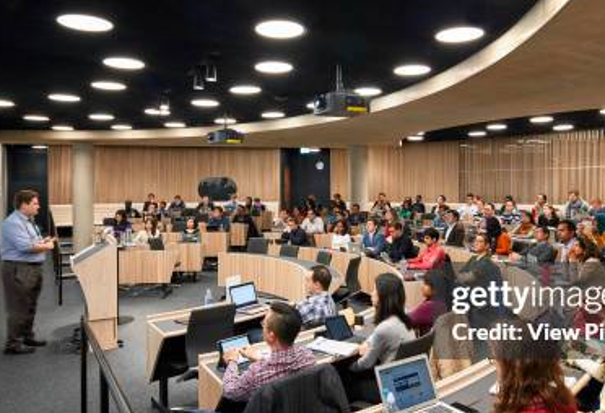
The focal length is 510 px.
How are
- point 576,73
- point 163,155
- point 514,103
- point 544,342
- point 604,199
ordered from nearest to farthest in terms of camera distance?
1. point 544,342
2. point 576,73
3. point 514,103
4. point 604,199
5. point 163,155

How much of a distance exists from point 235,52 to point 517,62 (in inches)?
129

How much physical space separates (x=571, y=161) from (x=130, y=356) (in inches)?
560

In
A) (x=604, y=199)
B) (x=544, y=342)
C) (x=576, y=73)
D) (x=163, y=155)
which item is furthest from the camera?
(x=163, y=155)

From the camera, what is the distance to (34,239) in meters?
6.04

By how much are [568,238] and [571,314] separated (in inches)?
84.7

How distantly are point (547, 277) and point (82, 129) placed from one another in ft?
42.2

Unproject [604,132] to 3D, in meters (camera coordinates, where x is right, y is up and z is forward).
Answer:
(8.89, 2.18, 14.30)

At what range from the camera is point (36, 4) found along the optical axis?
4624mm

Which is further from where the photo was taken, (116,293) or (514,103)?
(514,103)

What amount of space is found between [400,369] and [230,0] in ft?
10.9

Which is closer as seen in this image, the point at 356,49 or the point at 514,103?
the point at 356,49

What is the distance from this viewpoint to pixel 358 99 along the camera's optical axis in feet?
20.5

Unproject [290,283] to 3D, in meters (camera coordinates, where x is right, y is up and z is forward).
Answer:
(-0.17, -1.23, 8.19)

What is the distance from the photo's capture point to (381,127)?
1197cm

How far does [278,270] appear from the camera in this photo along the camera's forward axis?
8574 mm

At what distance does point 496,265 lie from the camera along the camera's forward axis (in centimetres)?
666

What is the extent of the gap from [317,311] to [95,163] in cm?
1561

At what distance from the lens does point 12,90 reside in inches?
352

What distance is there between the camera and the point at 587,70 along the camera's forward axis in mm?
5669

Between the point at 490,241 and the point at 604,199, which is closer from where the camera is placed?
the point at 490,241

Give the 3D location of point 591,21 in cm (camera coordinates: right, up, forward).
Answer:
(236, 151, 396)

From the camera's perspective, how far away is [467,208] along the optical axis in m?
14.4
